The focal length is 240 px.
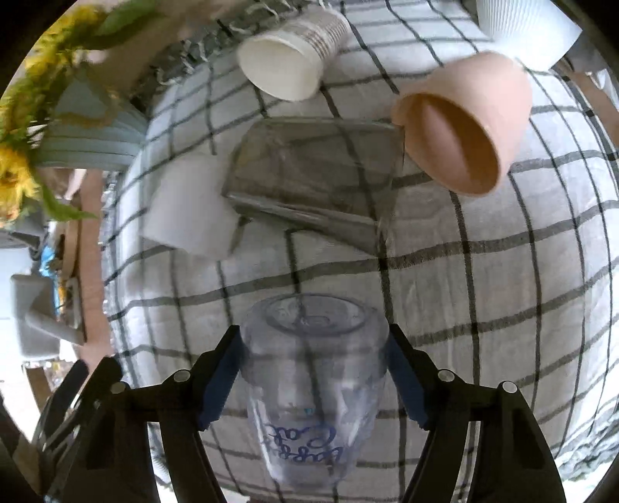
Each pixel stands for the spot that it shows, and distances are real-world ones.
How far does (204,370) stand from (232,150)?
0.600 feet

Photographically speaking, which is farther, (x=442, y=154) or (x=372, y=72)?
(x=372, y=72)

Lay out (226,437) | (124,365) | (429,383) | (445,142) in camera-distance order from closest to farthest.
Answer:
(429,383) → (445,142) → (226,437) → (124,365)

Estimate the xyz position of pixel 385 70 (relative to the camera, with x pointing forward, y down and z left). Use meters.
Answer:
(0.149, -0.171, -0.063)

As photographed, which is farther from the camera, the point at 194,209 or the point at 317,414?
the point at 194,209

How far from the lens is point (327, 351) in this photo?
0.088m

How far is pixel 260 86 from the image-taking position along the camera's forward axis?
0.165 metres

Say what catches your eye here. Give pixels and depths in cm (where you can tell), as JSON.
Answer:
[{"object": "clear cup", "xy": [310, 391]}, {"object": "frosted cup", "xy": [186, 205], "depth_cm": 12.6}, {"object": "smoky glass", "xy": [313, 178]}, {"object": "checked cloth", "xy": [484, 310], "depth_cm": 12.4}, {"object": "pink cup", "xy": [460, 136], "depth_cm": 10.5}, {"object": "white paper cup", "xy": [286, 62], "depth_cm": 12.8}]

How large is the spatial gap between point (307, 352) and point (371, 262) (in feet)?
0.263

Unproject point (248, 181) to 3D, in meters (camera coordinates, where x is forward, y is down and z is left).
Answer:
(0.119, -0.045, 0.034)

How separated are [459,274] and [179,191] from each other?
0.599 ft

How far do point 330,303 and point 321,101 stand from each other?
162 millimetres

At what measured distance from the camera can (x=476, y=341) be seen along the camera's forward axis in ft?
0.407

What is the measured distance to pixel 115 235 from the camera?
0.798 feet

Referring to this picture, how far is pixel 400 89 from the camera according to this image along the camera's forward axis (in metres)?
0.145

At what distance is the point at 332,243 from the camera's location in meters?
0.156

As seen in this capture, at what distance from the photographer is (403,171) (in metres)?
0.144

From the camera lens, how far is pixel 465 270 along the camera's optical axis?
130 millimetres
